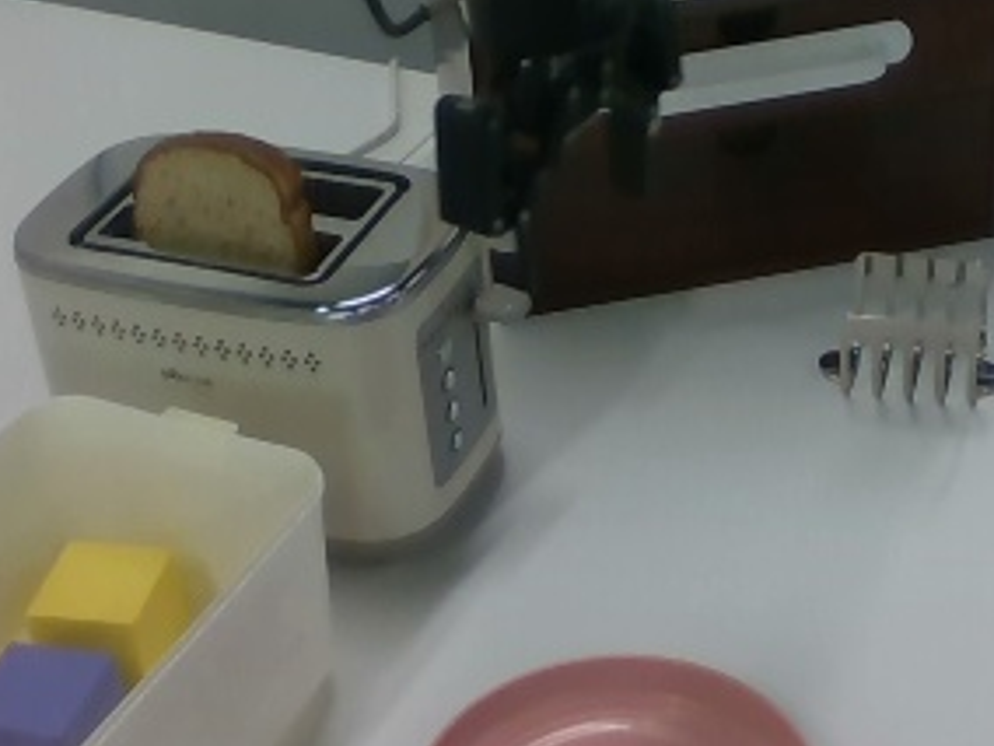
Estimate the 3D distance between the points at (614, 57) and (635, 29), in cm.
5.1
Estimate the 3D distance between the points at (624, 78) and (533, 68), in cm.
6.2
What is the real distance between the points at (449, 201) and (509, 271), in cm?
4.8
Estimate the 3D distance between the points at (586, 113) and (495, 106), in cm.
6.0
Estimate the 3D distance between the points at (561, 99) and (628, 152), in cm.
9.5
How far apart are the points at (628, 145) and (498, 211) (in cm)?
11.2
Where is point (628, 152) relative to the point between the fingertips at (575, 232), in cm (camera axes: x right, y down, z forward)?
2.5, -3.8, 1.5
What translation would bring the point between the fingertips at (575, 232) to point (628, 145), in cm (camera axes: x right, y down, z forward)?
2.5, -4.1, 1.2
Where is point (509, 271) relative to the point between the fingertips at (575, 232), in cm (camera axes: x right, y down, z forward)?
-3.0, 1.7, -4.5
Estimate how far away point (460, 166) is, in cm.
89.4
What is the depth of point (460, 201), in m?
0.911
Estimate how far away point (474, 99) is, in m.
0.889
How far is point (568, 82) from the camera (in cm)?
90.9
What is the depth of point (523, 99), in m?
0.897
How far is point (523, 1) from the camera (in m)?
0.872
